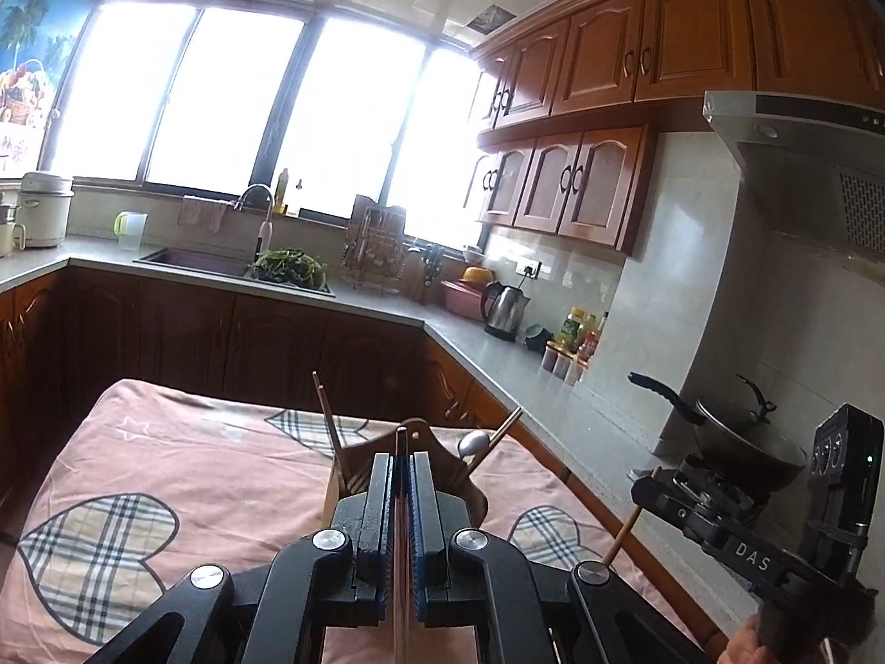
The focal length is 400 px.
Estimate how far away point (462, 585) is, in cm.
6.9
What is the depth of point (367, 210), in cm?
170.1
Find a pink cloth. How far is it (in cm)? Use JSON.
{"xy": [242, 487], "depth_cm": 46.5}
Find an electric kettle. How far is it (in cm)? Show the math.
Pixel: (503, 305)
Edge pixels: (480, 302), (521, 317)
Size in pixels = √((521 - 480)² + (317 - 302)²) = 44 px
Actual size ≈ 19.1 cm
Distance from the camera = focal length · actual size / size in pixels = 400 · 19.1 / 44 = 173.6 cm
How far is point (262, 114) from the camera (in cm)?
169.9
